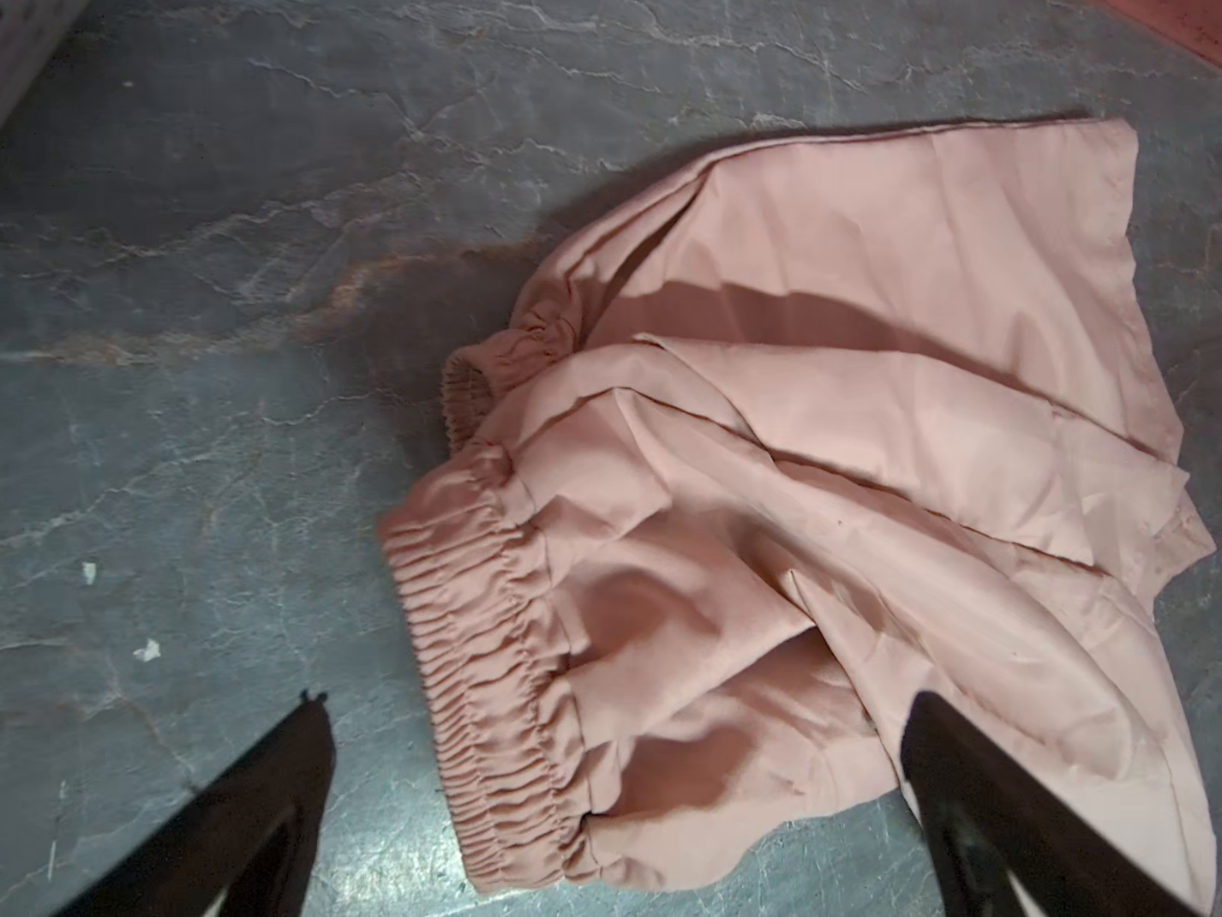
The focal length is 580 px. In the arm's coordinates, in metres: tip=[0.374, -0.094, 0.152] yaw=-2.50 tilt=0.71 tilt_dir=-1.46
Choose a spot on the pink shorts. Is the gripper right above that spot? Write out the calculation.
Pink shorts: pixel (828, 468)
Where the gripper would land: (504, 626)
Offset right in the image ≈ 0.138 m
Offset up in the image ≈ 0.042 m
Image right, in the arm's axes = (cos(yaw), sin(yaw)) = (cos(-2.50), sin(-2.50)) = (-0.801, -0.598)
Image up, in the arm's axes = (-sin(yaw), cos(yaw)) = (0.598, -0.801)
Move = offset right × image right + offset up × image up = 0.138 × (-0.801, -0.598) + 0.042 × (0.598, -0.801) = (-0.085, -0.116) m
New position = tip + move = (0.374, -0.094) + (-0.085, -0.116) = (0.289, -0.210) m
Length of the move = √((-0.085)² + (-0.116)²) = 0.144 m
Lined up (within 0.02 m)? 0.144 ≥ 0.02, so no
